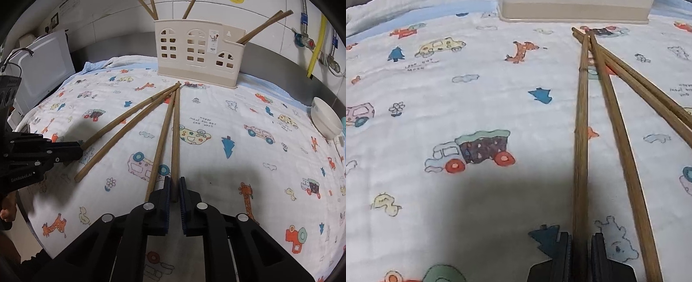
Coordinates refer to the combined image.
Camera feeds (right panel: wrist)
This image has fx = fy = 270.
(1) What's the distance to the cartoon-print white cotton cloth located at (402, 160) from the camera position? No need to be exact.
Solution: 16 cm.
(2) How far is the point at (410, 85) from me, looking through this camera? No need to be exact.
Solution: 21 cm.
(3) How much is the distance from the cartoon-print white cotton cloth located at (402, 160) to the point at (543, 116)? No need to be exact.
Solution: 9 cm.
(4) From where this photo was taken, how far away is the point at (395, 201)? No need to be exact.
Solution: 14 cm.
(5) Say how far the point at (635, 52) is from the point at (395, 201). No need to be exact.
Solution: 24 cm.
(6) How far does the camera sit from the point at (567, 244)? No need to be exact.
Solution: 11 cm.
